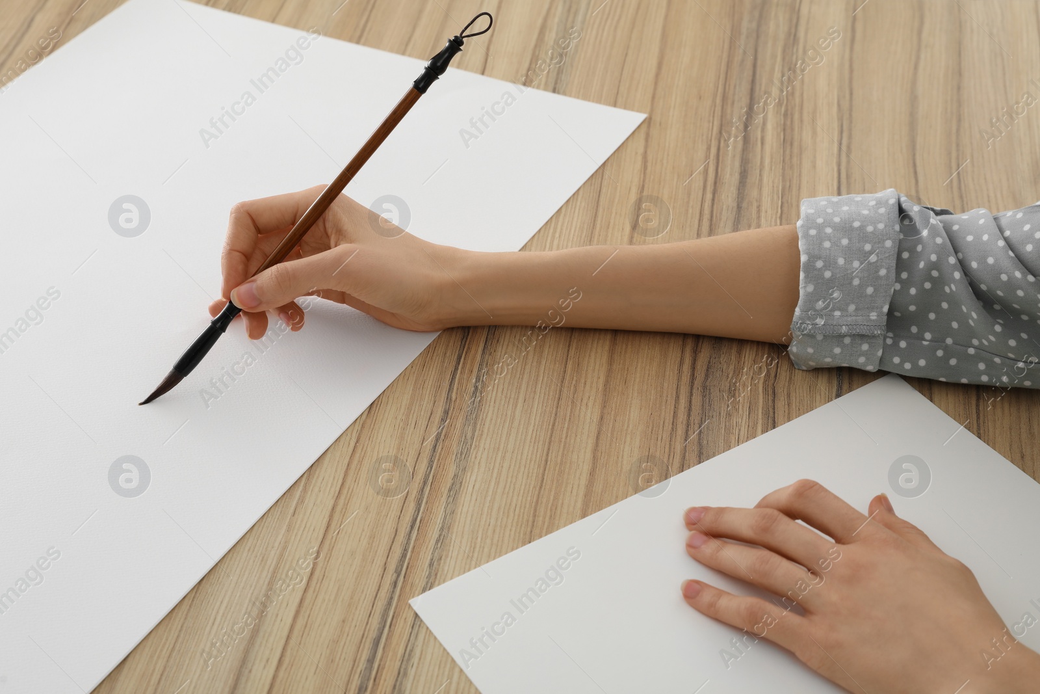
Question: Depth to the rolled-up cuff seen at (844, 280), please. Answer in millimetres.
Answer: 573 mm

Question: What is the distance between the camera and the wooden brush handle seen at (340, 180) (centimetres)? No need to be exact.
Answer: 54 cm

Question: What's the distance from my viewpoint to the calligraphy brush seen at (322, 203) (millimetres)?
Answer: 552 mm

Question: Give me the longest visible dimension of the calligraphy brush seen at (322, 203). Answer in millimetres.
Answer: 282 mm

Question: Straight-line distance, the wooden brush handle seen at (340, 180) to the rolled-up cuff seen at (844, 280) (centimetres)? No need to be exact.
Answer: 29 cm

